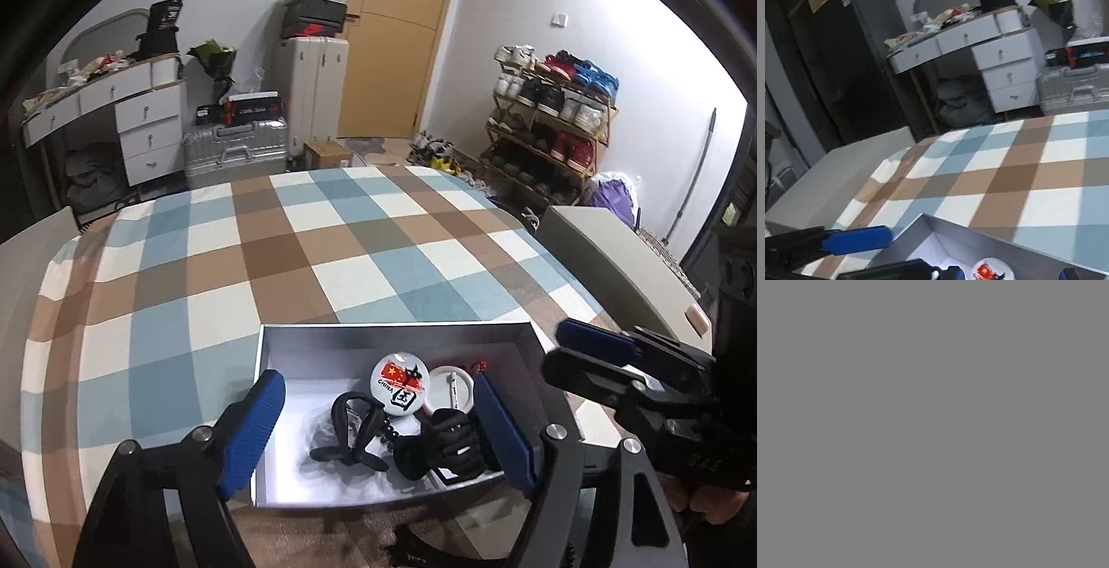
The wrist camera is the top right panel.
1. Please report the distance between the lens and point (1027, 52). Give it in mm. Number only.
1481
2. At what distance from the camera does point (1088, 147) appear (mm)? Number only.
347
3. Pick the nearer of point (980, 249) and point (945, 214).
point (980, 249)
4. Can you tell how far point (823, 179) is from the camera (mm)? Number only.
649
5. Compute the depth of point (838, 36) in camera coordinates. Give it in mm. Number only.
2000
6. Using depth, how far is point (945, 214) from point (837, 116) (mm)? Number only.
2385
7. What distance is point (837, 116) from the camera at (mm)? Number only.
2503
8. What's the spatial distance between point (980, 249) and point (1027, 52) (mm)? Number only.
1486
